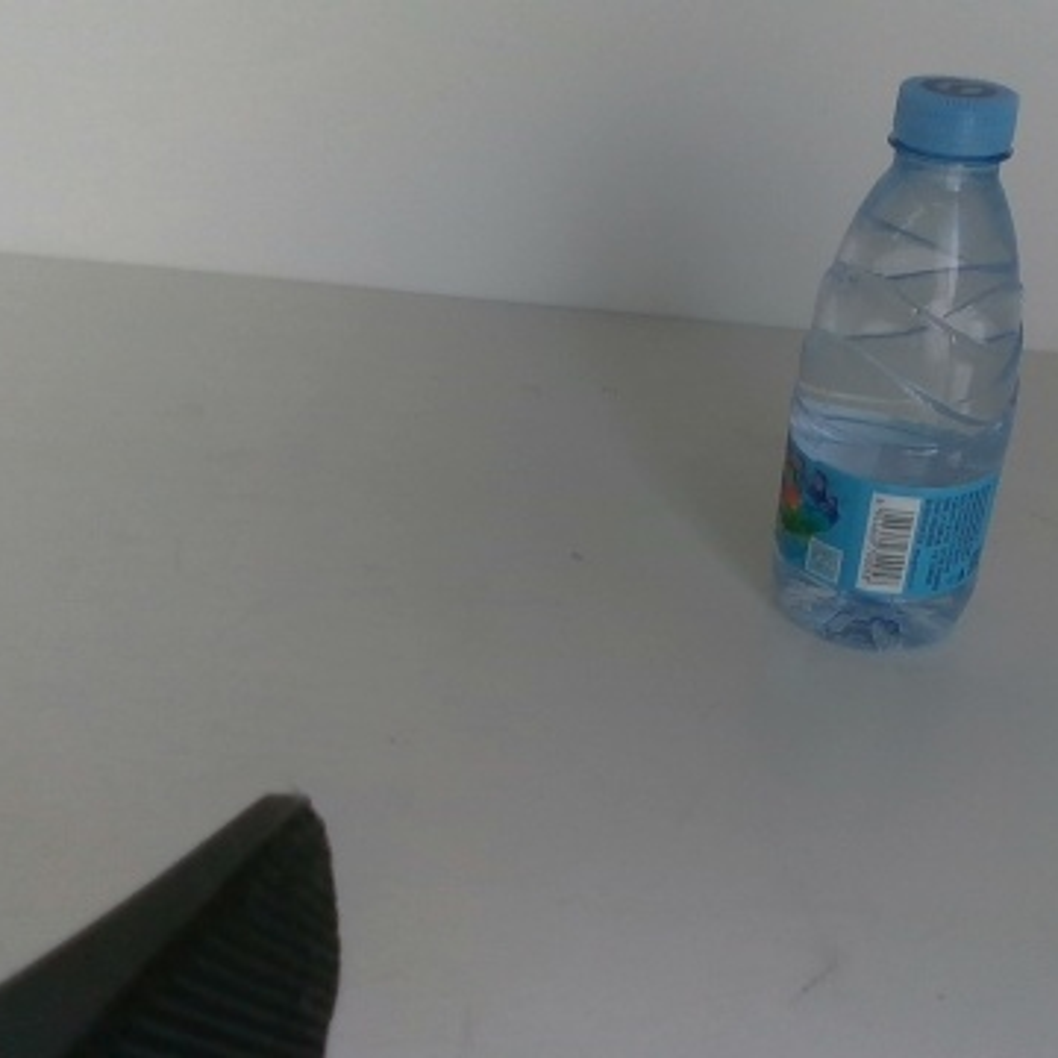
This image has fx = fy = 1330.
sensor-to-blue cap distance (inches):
13.5
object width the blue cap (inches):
1.2
